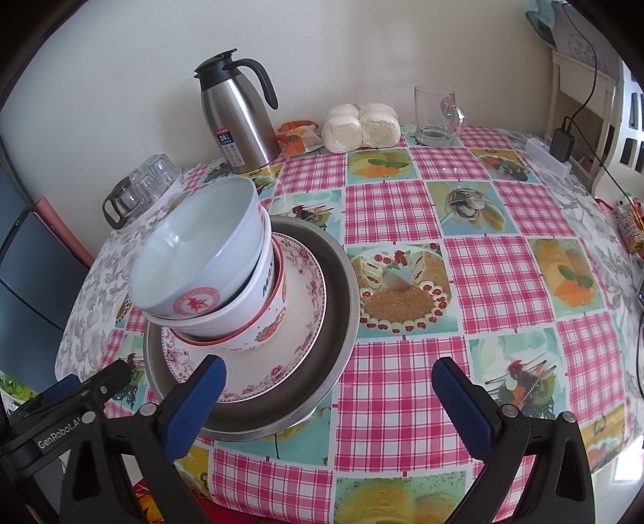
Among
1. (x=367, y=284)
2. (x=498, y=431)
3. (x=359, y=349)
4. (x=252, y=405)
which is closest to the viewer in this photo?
(x=498, y=431)

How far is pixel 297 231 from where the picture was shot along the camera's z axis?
253mm

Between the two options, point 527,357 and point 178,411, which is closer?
point 178,411

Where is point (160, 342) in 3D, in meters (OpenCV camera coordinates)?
(-0.174, 0.061, 0.212)

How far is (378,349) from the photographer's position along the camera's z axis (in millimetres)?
225

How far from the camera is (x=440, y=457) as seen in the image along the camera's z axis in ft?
0.512

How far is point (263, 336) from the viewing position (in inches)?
7.14

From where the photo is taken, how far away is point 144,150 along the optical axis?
56.0 cm

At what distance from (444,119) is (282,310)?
17.57 inches

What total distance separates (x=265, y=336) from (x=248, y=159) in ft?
1.396

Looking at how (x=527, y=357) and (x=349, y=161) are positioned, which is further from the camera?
(x=349, y=161)

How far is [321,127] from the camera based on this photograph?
0.483 m

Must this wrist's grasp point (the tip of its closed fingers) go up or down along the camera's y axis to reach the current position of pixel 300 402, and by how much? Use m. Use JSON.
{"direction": "down", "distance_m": 0.049}

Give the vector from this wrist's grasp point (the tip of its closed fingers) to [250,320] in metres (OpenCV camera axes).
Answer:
(-0.051, -0.013, 0.028)

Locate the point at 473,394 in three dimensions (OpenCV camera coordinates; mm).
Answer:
(53, 40, 71)

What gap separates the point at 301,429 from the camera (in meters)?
0.196

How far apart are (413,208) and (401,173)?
0.287 feet

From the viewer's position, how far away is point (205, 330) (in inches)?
5.48

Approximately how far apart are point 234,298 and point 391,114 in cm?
46.0

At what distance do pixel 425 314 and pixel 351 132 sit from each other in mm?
350

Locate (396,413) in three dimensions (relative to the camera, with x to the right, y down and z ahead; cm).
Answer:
(6.1, 11.2, 18.8)

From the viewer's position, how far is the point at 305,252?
0.774 ft

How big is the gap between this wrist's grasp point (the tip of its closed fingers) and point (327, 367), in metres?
0.052

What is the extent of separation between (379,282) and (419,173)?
8.56 inches

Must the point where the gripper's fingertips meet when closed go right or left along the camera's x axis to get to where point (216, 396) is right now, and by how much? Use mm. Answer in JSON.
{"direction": "left", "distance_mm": 50}

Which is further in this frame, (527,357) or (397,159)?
(397,159)

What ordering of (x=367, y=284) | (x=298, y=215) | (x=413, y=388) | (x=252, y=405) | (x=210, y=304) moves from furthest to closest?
(x=298, y=215), (x=367, y=284), (x=413, y=388), (x=252, y=405), (x=210, y=304)
